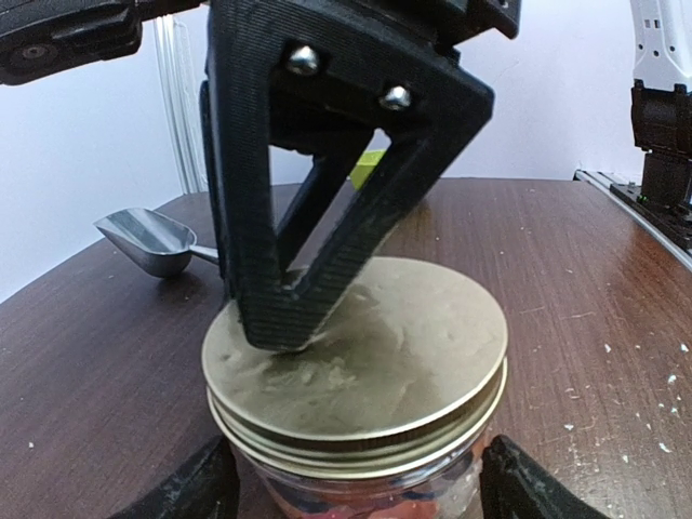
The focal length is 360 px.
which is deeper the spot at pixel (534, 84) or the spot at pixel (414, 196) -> spot at pixel (534, 84)
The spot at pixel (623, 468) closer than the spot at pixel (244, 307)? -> no
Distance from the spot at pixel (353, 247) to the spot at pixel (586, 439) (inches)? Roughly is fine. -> 5
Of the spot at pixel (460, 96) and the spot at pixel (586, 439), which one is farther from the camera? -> spot at pixel (586, 439)
